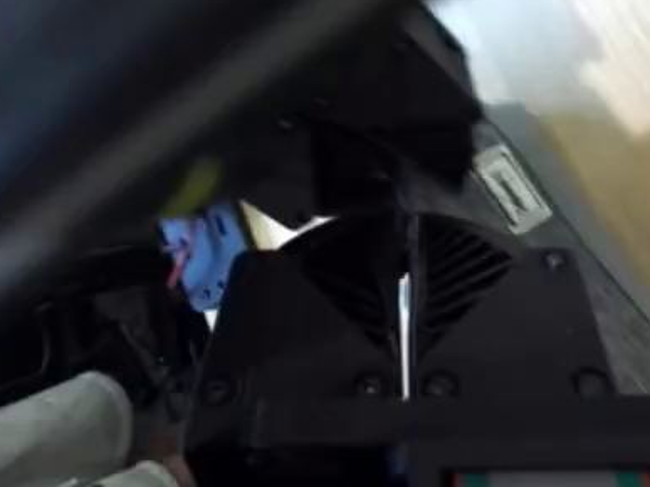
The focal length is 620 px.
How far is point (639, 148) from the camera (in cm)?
27.4
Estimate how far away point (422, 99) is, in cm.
18.8
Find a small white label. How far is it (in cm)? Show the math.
Position in the image: (497, 168)
Edges: (484, 150), (534, 226)
Apparent size = √((534 − 484)² + (226 − 150)²) = 91 px
Physical size ≈ 3.8 cm
Depth = focal length × physical size ÷ apparent size = 620 × 3.8 ÷ 91 = 25.9 cm
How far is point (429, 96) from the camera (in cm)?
18.8
